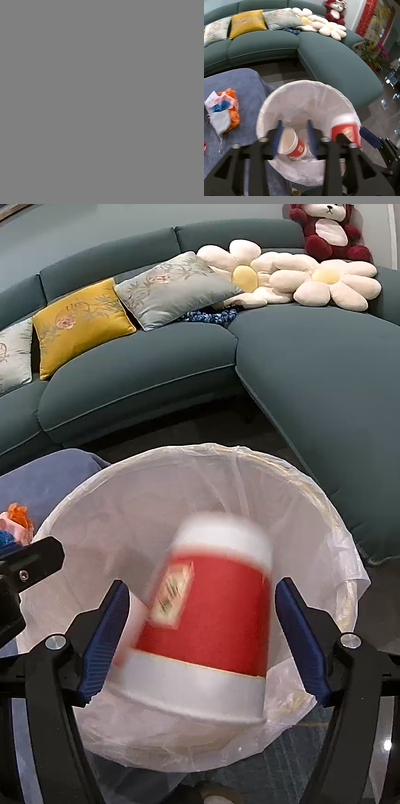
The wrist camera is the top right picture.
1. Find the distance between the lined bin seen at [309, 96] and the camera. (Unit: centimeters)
Approximately 28.9 cm
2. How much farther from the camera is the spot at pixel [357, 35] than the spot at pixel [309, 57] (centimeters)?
Approximately 29.3 cm
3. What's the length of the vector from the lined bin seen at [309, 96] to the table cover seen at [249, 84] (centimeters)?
Approximately 22.7 cm
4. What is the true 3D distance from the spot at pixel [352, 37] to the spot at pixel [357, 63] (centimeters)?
Approximately 60.2 cm
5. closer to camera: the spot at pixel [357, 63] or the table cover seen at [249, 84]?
The table cover seen at [249, 84]
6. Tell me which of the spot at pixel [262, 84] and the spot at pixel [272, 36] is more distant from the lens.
The spot at pixel [272, 36]
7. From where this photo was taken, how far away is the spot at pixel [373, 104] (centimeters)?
Approximately 111.2 cm
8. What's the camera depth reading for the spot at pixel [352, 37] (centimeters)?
Approximately 96.8 cm
